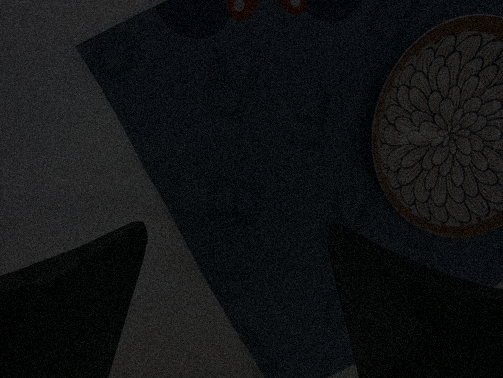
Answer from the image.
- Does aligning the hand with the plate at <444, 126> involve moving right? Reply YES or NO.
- YES.
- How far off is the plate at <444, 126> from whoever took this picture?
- 30.9 centimeters.
